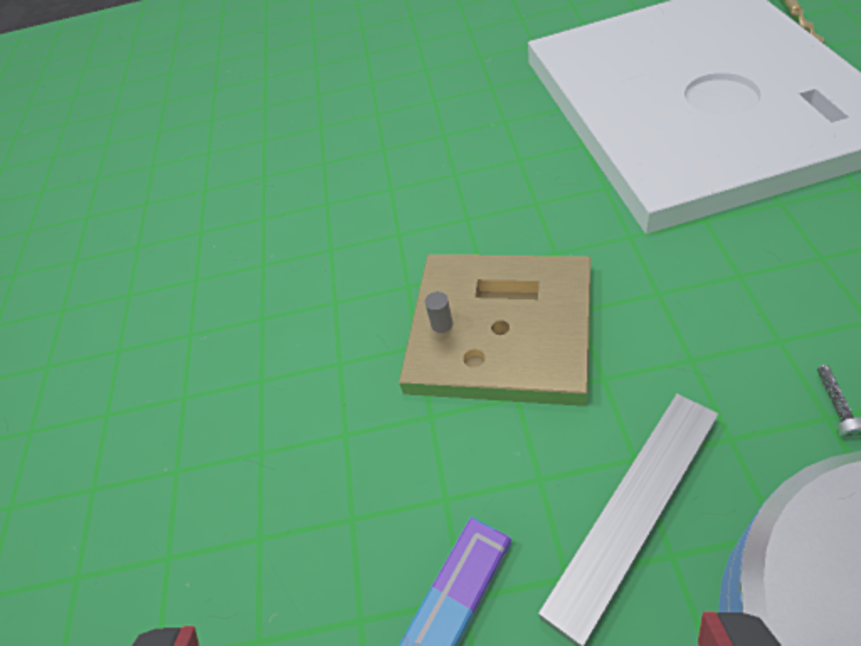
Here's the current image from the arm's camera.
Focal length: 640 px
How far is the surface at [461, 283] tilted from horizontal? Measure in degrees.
0
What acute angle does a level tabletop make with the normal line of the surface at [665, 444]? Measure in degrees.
90
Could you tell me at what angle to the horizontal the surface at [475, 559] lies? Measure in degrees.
0
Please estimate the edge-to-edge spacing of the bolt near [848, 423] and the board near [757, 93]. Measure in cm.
8
